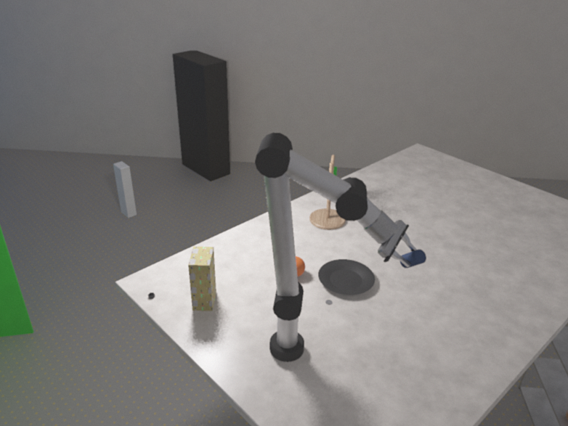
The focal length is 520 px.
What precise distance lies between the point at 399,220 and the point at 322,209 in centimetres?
84.5

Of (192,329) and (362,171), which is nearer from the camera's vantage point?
(192,329)

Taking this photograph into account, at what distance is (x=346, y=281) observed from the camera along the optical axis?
5.652ft

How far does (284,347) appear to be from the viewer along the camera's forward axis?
1.42m

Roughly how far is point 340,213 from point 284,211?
13.0cm

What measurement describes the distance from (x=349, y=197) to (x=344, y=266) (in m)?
0.65

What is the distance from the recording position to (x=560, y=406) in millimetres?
2190

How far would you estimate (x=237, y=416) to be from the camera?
7.738 feet

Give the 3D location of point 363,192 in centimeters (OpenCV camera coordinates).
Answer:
(18.4, -4.7, 119.3)

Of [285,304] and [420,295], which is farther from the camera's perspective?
[420,295]

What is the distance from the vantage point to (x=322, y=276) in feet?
5.66

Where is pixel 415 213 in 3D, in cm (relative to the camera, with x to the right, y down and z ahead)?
(53.7, 0.0, 211.1)

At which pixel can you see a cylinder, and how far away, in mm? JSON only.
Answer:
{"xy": [415, 257], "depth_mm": 1221}

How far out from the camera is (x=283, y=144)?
1.12 meters

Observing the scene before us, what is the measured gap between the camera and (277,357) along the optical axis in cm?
142.3

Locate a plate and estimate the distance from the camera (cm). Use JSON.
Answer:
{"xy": [346, 276], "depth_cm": 174.2}

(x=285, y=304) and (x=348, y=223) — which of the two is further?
(x=348, y=223)

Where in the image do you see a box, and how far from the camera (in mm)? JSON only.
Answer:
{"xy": [202, 278], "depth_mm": 1521}

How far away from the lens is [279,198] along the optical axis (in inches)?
46.18

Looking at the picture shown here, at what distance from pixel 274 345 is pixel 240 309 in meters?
0.21
